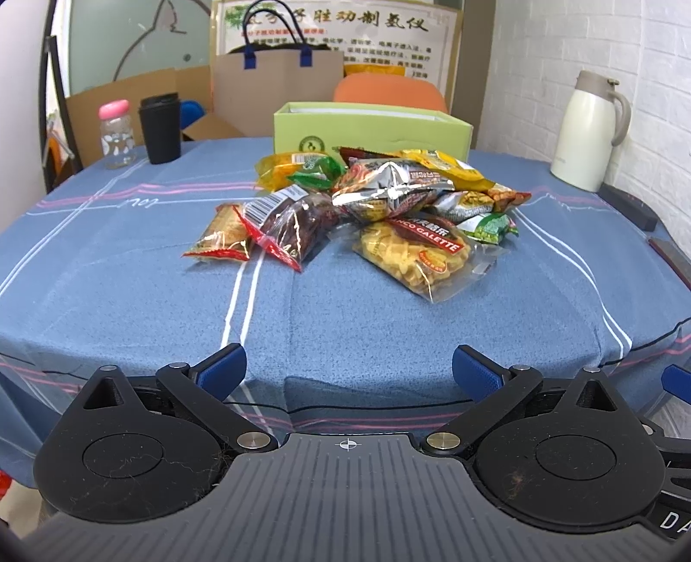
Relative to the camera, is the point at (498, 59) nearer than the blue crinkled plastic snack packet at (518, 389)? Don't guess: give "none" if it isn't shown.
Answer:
none
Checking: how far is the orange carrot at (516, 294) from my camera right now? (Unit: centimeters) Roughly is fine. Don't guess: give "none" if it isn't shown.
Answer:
none
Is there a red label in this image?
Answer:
yes
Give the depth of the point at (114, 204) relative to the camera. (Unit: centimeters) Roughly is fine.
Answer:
35 cm
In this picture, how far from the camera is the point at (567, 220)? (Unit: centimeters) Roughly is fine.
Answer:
40 cm
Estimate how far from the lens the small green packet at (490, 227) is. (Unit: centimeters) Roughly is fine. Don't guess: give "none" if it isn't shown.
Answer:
29 cm
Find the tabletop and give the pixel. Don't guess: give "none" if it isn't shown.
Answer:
(129, 276)
